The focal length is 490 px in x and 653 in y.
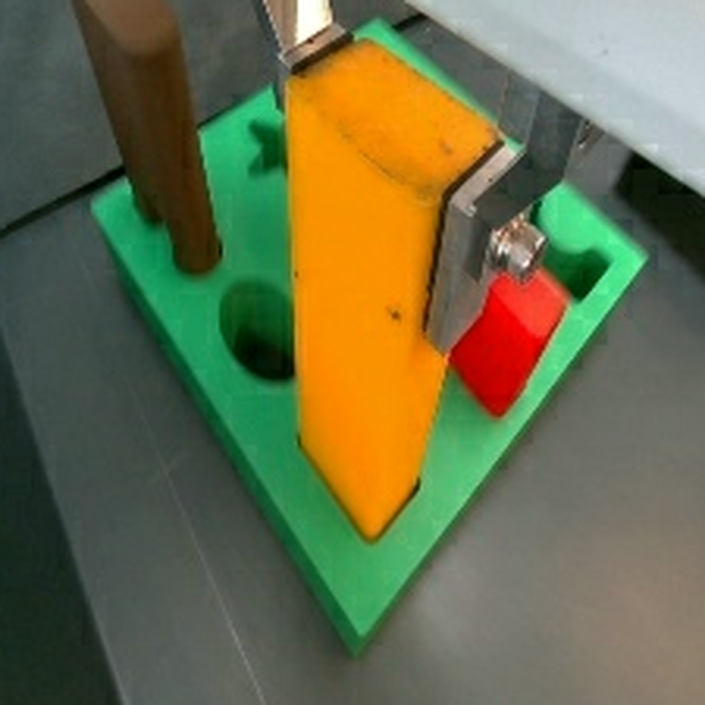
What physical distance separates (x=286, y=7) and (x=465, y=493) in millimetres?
162

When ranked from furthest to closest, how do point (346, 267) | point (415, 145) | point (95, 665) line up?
point (95, 665) → point (346, 267) → point (415, 145)

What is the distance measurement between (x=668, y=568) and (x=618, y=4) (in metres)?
0.271

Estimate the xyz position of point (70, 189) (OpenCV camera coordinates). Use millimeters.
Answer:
(-199, -86, 340)

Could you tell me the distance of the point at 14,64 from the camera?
0.314 m

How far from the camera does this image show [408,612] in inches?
9.67

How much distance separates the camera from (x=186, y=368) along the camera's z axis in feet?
0.824

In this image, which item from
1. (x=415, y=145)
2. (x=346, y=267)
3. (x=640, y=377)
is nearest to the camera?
(x=415, y=145)

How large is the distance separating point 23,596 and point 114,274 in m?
0.165

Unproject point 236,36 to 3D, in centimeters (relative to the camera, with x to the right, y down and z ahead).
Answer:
(-9.1, -18.5, 37.8)

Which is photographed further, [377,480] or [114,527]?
[114,527]

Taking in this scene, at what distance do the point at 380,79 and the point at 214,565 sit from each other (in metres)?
0.199

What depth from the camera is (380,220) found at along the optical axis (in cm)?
11.5

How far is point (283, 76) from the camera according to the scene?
0.126 meters

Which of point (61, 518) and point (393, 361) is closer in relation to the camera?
point (393, 361)

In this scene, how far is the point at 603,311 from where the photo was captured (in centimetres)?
26.6

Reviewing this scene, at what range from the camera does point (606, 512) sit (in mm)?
273

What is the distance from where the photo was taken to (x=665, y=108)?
2.45 inches

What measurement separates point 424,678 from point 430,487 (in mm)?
73

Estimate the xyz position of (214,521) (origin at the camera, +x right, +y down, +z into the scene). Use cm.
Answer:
(-7.3, 6.7, 25.8)

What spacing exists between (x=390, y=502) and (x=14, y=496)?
7.09 inches

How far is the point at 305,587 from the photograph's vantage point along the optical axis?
0.248 meters
